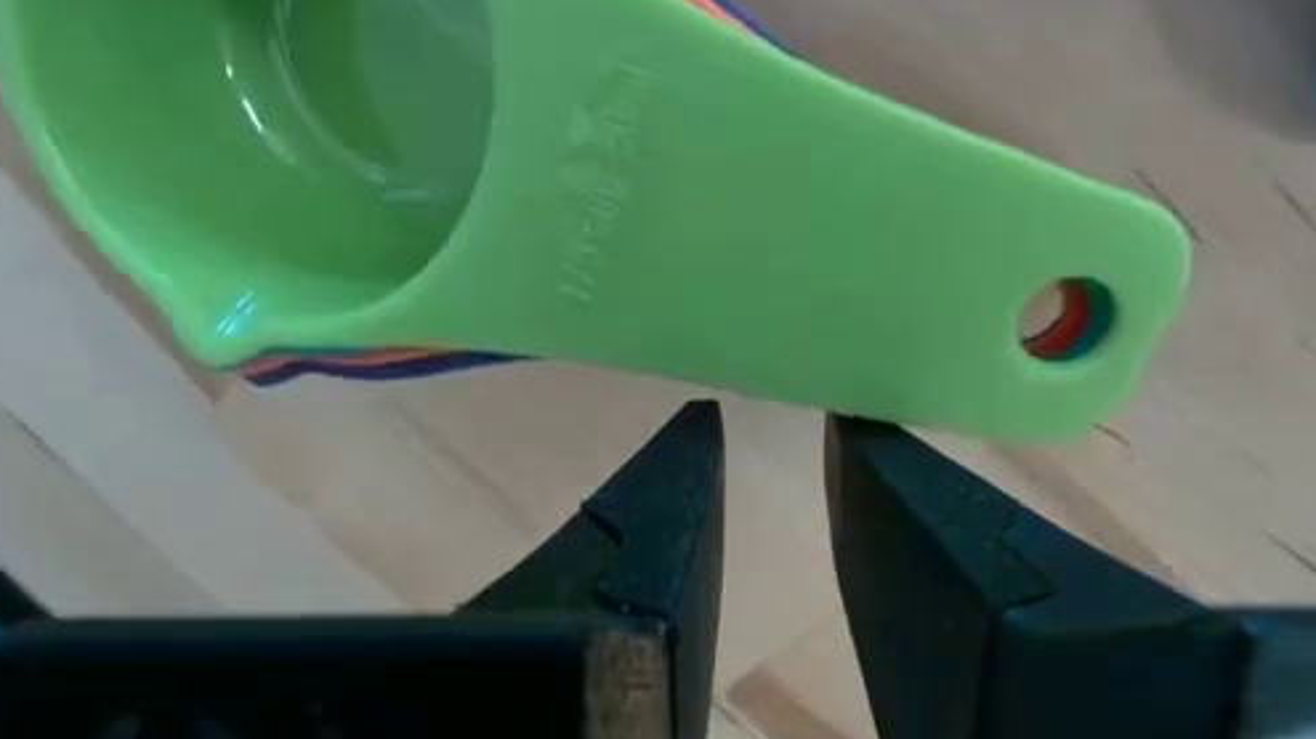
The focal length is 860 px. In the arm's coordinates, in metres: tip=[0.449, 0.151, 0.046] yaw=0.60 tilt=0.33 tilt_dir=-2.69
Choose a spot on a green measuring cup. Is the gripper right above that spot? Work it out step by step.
Green measuring cup: pixel (397, 134)
Spot straight below the gripper: (846, 314)
Gap right in the picture: about -0.060 m
Gap up in the picture: about 0.035 m
Picture right, in the arm's axes = (cos(yaw), sin(yaw)) = (cos(0.60), sin(0.60)) = (0.825, 0.565)
Picture up, in the arm's axes = (-sin(yaw), cos(yaw)) = (-0.565, 0.825)
Move = gap right * picture right + gap up * picture up = -0.060 * (0.825, 0.565) + 0.035 * (-0.565, 0.825) = (-0.069, -0.005) m
New position = tip + move = (0.449, 0.151) + (-0.069, -0.005) = (0.380, 0.146) m
Distance to move = sqrt((-0.069)^2 + (-0.005)^2) = 0.069 m
Lined up (within 0.02 m)? 0.069 >= 0.02, so no
